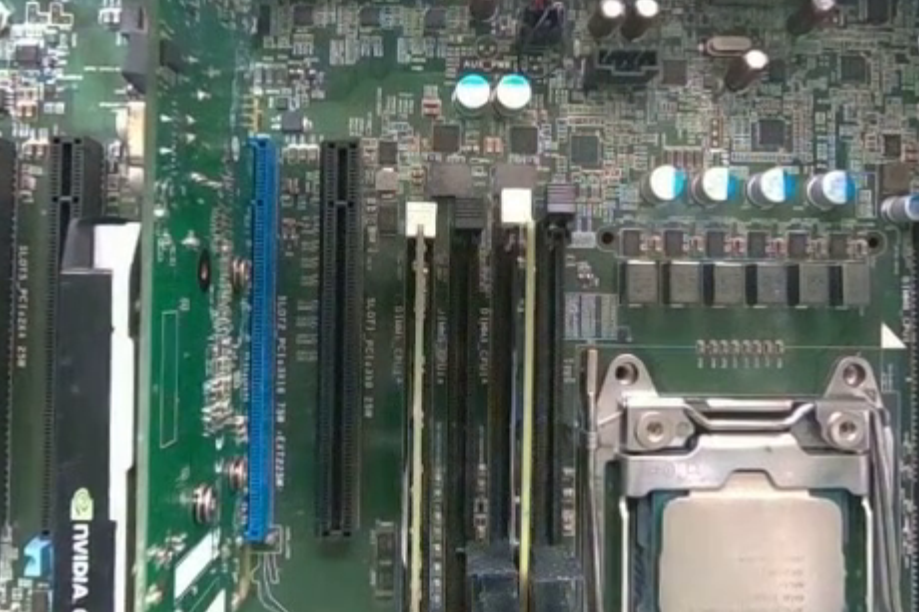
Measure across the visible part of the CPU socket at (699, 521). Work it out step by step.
True size ≈ 7.4 cm
Endpoints: (591, 520), (897, 523)
Size in the image = sqrt((897 - 591)^2 + (523 - 520)^2) = 306 px
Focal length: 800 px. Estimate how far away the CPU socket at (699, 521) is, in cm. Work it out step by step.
Depth = focal length * true size / size in the image = 800 * 7.4 / 306 = 19.3 cm
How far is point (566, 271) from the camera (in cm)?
18.9
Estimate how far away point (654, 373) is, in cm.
18.9
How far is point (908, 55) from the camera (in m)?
0.195
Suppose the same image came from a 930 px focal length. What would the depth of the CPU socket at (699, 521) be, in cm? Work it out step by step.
Depth = focal length * true size / size in the image = 930 * 7.4 / 306 = 22.5 cm
